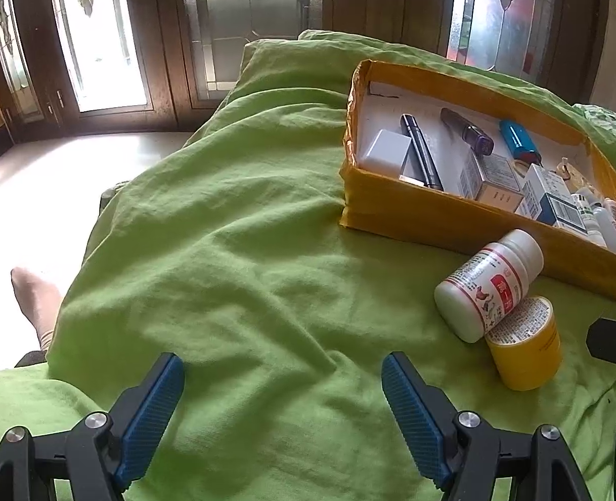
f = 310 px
How far off is point <263, 60> from whoever took this picture, in meters? Leave out the unit.
Answer:
0.293
How far is point <103, 307> from me, looking through this camera, in meters? Leave out the unit.
Answer:
0.120
Point <377, 327> — depth, in meters? Leave out the unit.
Answer:
0.139
Check if point <84, 154> is closer to camera than point <191, 468>.
Answer:
No
camera to point <441, 197> distance pls
In meters, please. Leave out the unit.
Answer:
0.148
How far does the camera sit from point <453, 375>, in meters? Leave out the unit.
Answer:
0.132
distance point <84, 154> and point <263, 60>
In meters, please. Leave out the unit.
Answer:
1.415
Next, the distance between point <441, 197> and point <103, 307>. In meters, please. Leave out the unit.
Answer:
0.172
